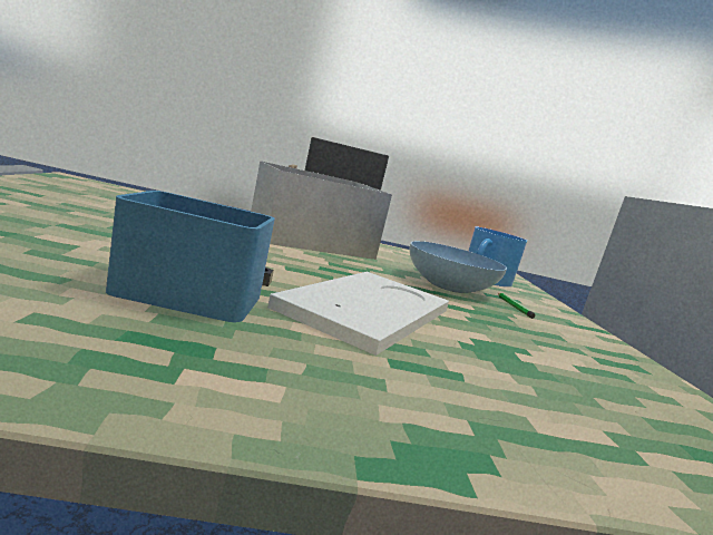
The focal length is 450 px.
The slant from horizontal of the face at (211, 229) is 90°.
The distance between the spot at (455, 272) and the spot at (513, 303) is 104mm.
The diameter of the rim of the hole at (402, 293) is 50mm.
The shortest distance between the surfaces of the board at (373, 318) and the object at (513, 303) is 132mm.
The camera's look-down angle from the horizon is 13°.
